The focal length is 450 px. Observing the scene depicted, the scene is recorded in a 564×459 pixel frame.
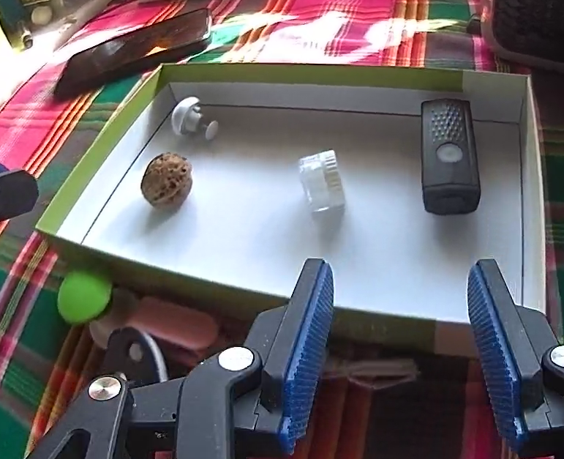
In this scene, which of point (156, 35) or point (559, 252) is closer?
point (559, 252)

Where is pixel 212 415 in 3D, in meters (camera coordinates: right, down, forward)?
(-0.013, 0.032, 0.073)

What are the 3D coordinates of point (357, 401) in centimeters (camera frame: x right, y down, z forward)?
(2.7, 6.9, 16.9)

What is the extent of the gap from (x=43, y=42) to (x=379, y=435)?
583 millimetres

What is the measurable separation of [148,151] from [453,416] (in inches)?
9.34

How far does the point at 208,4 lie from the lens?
1.438ft

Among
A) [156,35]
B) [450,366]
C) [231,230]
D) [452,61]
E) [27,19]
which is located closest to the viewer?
[450,366]

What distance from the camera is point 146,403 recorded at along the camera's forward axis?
8.3 centimetres

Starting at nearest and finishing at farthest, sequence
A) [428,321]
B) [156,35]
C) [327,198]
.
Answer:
[428,321], [327,198], [156,35]

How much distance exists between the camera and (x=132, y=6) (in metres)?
0.49

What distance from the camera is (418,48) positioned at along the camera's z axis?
0.30m

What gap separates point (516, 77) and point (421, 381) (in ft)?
0.53

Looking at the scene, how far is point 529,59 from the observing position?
0.25 m

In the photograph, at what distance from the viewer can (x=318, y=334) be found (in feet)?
0.34

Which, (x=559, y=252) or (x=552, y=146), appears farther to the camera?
(x=552, y=146)

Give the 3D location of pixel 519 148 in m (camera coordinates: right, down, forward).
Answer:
(0.128, -0.042, 0.217)

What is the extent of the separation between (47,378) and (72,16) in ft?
1.71

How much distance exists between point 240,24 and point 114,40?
0.14 m

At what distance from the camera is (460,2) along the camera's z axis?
0.34 metres

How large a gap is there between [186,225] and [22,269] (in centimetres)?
12.4

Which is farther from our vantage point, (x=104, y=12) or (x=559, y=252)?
(x=104, y=12)

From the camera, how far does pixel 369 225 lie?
21.5 cm

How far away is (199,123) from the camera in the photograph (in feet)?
0.91
